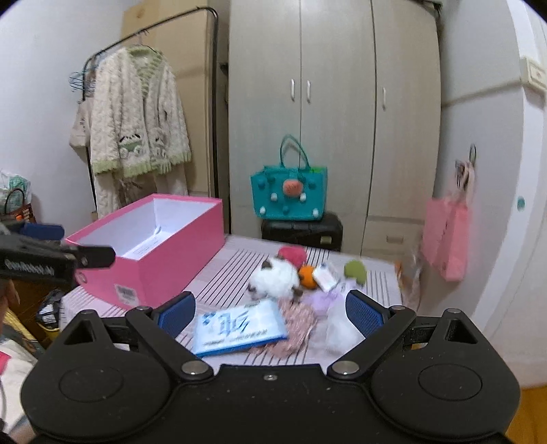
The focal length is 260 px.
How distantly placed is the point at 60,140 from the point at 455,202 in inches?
78.62

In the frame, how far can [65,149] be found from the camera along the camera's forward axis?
1081 millimetres

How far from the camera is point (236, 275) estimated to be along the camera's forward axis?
1.563ft

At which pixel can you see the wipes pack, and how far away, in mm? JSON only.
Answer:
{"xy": [239, 328], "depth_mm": 308}

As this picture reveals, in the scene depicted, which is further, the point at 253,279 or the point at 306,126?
the point at 306,126

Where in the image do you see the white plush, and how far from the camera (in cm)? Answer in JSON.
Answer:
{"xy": [275, 278], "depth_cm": 36.9}

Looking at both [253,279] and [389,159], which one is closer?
[253,279]

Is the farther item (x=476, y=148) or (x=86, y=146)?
(x=86, y=146)

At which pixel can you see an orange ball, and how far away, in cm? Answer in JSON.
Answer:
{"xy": [306, 276], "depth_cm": 40.8}

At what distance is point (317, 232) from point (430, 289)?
1.998 feet

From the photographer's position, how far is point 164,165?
3.764 feet

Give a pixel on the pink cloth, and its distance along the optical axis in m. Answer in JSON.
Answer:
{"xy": [301, 324], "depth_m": 0.308}

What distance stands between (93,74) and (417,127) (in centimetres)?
175.3

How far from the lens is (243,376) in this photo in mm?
58

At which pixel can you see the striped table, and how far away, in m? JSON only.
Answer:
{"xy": [218, 273], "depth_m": 0.476}

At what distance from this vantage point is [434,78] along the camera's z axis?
2.801 ft

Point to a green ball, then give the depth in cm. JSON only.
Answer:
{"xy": [355, 271], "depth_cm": 44.7}

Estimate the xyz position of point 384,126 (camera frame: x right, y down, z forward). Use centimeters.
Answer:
(52.6, -50.2, 100.9)

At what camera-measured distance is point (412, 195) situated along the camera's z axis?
1111mm

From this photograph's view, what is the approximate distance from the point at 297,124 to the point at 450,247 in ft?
2.69

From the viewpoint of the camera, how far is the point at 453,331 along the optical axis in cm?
7.8

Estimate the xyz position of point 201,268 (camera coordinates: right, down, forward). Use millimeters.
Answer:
(-130, 62, 472)

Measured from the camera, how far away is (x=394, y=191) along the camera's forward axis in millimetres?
1122
